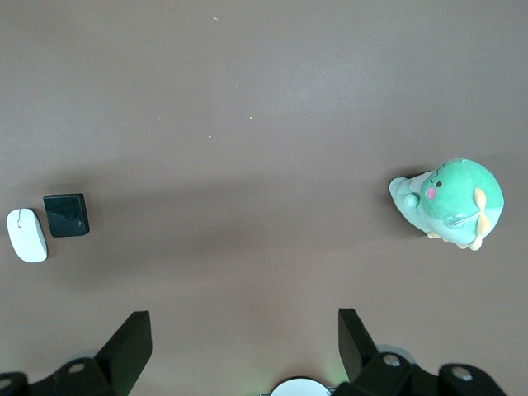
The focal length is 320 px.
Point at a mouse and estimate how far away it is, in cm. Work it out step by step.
Location: (26, 235)
Edge pixels: (17, 209), (35, 262)
Size in pixels = sqrt((35 - 17)^2 + (262 - 209)^2) = 56 px
Actual size: about 11.3 cm
Depth = focal length * actual size / size in pixels = 320 * 11.3 / 56 = 64.6 cm
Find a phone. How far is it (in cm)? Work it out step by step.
Location: (66, 214)
Edge pixels: (63, 195), (70, 236)
Size in pixels = sqrt((70 - 63)^2 + (236 - 195)^2) = 42 px
Actual size: about 8.2 cm
Depth = focal length * actual size / size in pixels = 320 * 8.2 / 42 = 62.5 cm
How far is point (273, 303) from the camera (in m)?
0.663
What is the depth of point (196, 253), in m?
0.644
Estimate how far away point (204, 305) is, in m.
0.669
